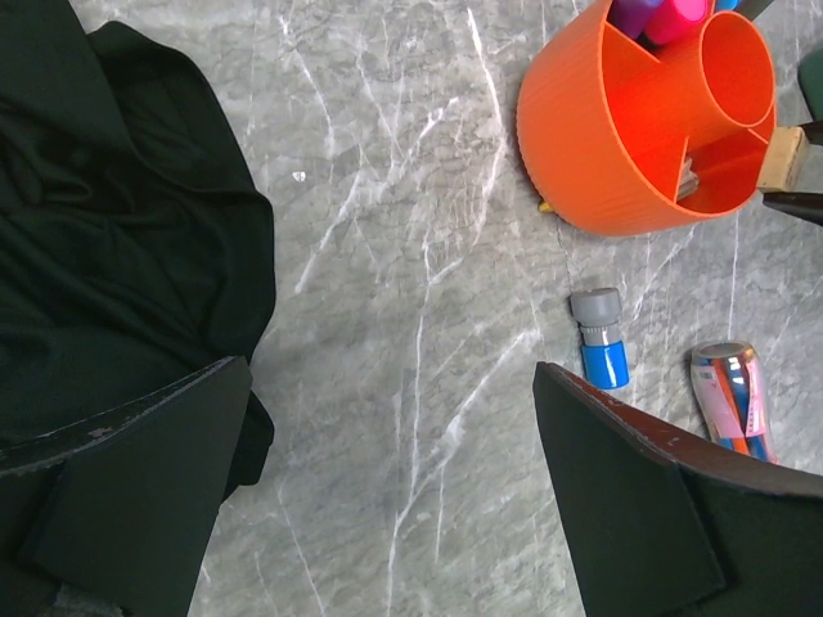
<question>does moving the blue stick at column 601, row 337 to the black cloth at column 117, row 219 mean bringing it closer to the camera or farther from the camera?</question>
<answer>closer</answer>
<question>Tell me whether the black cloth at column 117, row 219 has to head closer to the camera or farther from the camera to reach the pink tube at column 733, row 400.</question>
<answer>farther</answer>
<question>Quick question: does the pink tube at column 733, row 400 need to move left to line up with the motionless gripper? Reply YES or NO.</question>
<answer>YES</answer>
